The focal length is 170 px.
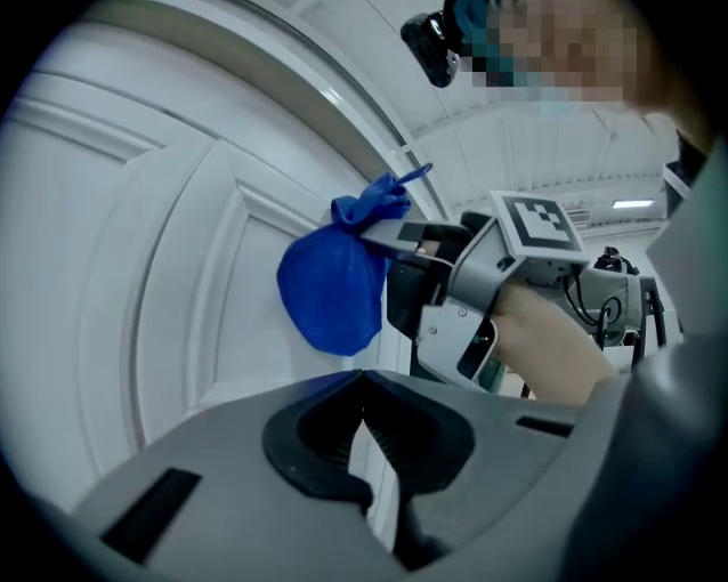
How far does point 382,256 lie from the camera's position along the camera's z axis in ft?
0.517

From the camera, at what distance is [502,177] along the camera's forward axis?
7.015 ft

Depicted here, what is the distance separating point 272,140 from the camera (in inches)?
4.76

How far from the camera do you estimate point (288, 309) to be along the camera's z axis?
13.1cm

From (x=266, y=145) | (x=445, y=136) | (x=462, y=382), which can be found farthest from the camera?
(x=445, y=136)

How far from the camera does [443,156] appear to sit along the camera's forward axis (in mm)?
2050

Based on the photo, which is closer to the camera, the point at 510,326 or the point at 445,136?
the point at 510,326

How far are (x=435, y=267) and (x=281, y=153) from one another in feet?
0.577

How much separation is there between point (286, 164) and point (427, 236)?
146mm

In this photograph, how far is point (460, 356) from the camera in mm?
90

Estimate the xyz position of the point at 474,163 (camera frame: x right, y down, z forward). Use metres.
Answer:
(1.727, -1.991, 2.049)

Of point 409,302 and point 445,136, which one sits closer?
point 409,302

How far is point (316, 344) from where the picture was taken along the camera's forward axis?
0.139 metres

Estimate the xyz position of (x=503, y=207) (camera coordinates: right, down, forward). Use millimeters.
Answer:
(93, -55, 89)

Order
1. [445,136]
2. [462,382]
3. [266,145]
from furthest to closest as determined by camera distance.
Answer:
[445,136] > [266,145] > [462,382]

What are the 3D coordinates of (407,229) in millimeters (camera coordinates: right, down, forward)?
(35, -49, 132)

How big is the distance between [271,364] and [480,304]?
0.152m

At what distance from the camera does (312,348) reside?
15.2 centimetres

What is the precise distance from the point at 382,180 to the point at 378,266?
0.081 metres

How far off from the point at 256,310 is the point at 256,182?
10.2 centimetres

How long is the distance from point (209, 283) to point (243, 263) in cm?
2.8

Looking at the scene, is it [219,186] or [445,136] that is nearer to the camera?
[219,186]

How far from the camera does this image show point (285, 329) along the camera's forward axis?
13.3cm
